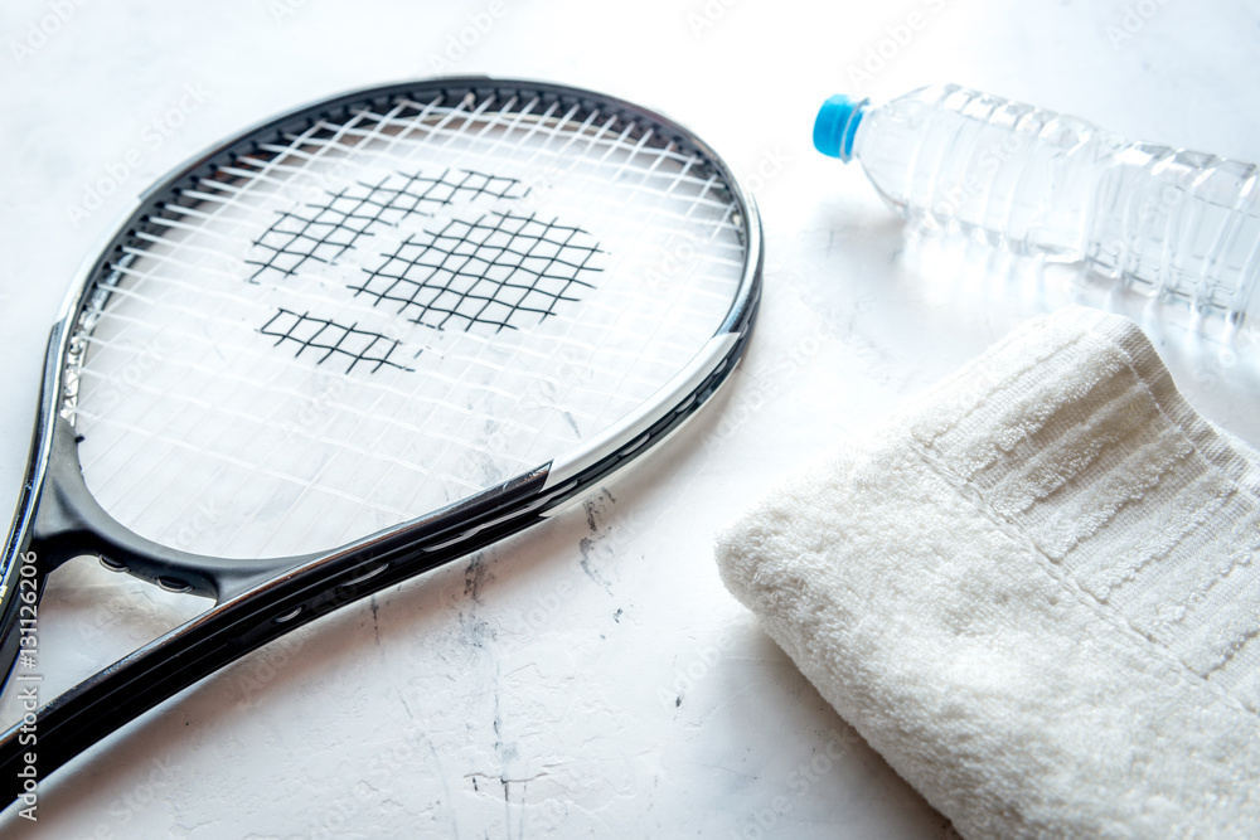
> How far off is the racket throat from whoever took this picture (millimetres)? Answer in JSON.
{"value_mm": 579}
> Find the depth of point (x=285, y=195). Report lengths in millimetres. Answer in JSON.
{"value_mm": 785}
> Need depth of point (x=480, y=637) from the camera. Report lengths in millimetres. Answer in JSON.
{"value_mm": 590}
